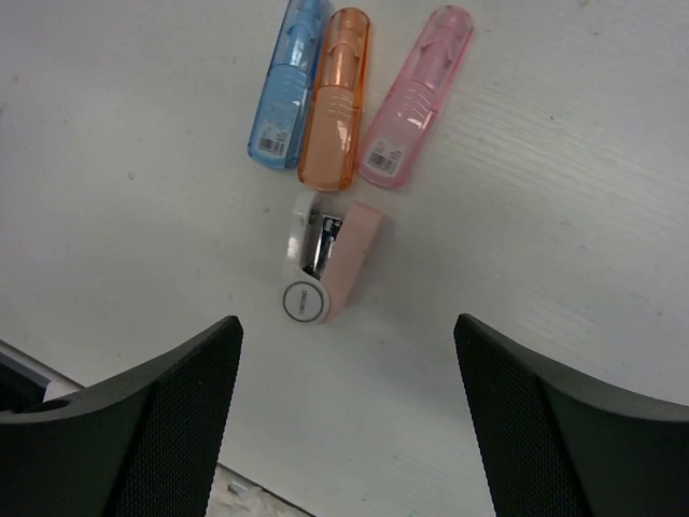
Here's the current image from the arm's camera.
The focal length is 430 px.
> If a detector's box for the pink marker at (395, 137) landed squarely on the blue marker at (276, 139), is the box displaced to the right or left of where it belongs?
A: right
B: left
B
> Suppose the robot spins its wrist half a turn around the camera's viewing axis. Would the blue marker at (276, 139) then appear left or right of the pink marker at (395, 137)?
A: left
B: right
B
